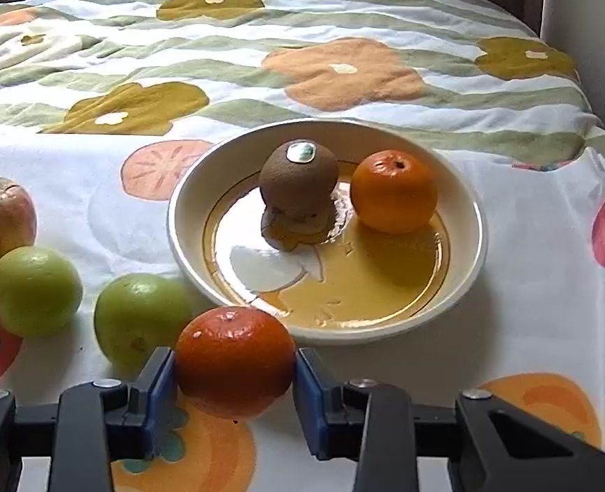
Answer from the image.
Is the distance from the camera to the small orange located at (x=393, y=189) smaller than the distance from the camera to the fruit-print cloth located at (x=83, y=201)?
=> Yes.
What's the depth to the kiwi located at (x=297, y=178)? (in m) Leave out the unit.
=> 0.330
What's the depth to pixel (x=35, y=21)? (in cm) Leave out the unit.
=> 106.0
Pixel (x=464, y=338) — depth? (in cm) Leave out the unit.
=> 29.2
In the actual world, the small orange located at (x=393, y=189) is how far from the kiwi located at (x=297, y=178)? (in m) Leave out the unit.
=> 0.062
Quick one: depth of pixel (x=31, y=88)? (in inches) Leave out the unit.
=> 34.8
